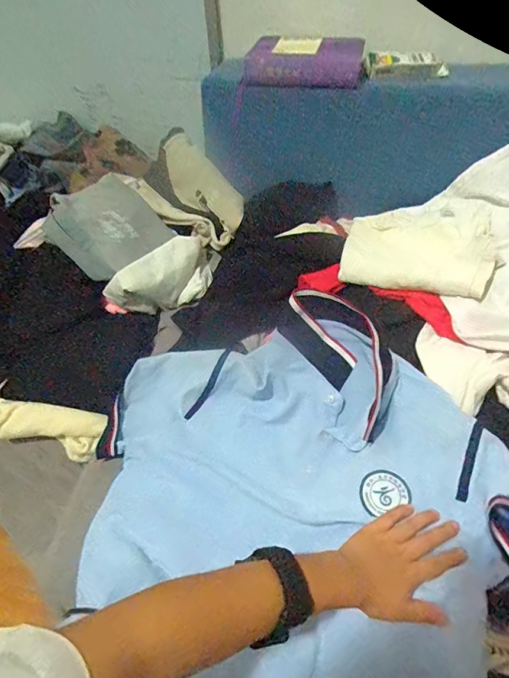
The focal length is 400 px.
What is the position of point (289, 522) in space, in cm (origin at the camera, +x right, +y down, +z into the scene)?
(4.1, 21.3, 45.8)

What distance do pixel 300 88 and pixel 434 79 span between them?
21.8 cm

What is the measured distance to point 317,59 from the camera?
2.124 ft

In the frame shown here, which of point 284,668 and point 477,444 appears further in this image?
point 477,444

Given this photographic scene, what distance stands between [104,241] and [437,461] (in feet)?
1.945

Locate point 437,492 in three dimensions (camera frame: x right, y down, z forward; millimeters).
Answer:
(201, 169, 436)

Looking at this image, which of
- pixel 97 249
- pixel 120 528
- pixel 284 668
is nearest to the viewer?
pixel 284 668

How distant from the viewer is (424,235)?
1.963ft

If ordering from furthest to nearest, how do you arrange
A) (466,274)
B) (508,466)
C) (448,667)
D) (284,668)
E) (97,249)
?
(97,249) > (466,274) > (508,466) > (284,668) > (448,667)

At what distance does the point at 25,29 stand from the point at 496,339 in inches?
36.50

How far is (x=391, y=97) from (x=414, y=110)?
4.5cm

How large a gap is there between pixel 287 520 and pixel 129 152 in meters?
0.799

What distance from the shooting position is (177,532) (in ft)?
1.549

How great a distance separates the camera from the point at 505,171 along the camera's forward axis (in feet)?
1.967

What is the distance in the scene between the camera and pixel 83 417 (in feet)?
1.974

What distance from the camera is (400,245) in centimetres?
59.4

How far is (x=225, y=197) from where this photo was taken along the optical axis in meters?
0.763

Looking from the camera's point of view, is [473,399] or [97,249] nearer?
[473,399]

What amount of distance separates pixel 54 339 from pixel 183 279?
27.2 centimetres

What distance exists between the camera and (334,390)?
1.783 feet

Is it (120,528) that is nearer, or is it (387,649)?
(387,649)

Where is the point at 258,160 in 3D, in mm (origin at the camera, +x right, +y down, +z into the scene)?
(8, -325, 720)

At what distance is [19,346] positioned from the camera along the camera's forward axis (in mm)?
720
